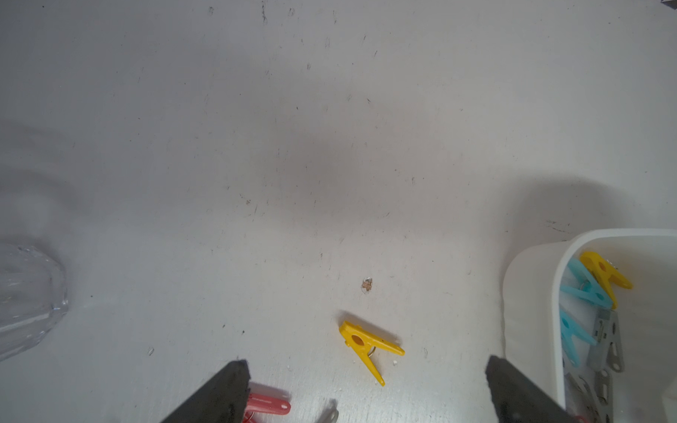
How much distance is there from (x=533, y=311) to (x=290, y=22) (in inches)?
11.93

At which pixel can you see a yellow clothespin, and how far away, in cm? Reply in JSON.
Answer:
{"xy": [364, 346], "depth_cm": 19.9}

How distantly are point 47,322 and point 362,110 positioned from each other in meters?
0.271

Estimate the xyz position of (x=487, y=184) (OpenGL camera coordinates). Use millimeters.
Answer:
(145, 25, -242)

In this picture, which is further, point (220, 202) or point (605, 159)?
point (605, 159)

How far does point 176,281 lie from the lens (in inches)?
7.50

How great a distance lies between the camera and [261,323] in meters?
0.197

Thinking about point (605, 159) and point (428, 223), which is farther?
point (605, 159)

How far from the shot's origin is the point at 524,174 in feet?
0.823

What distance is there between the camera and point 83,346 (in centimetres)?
17.7

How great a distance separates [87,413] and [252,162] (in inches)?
7.88

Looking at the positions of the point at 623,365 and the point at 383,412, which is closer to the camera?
the point at 383,412

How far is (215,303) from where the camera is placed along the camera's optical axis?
0.634 ft

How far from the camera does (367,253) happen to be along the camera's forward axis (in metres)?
0.216

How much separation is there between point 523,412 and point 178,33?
0.979ft

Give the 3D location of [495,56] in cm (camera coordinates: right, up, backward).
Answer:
(16.4, 15.2, -26.0)

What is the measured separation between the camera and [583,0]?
0.290 meters

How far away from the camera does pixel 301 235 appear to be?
0.209 m
